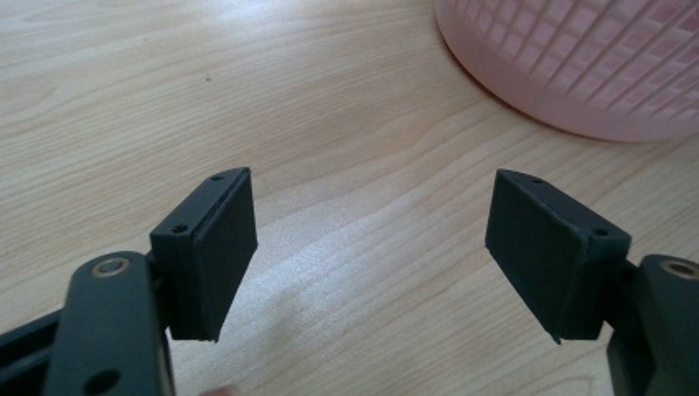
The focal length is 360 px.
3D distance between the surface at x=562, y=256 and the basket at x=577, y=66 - 11.4 centimeters
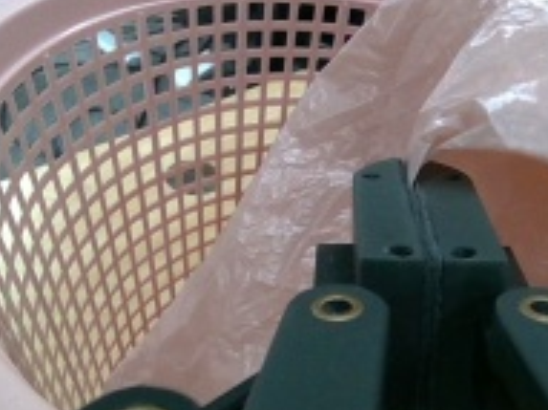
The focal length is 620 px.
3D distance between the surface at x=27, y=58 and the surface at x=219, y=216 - 13.0 centimeters
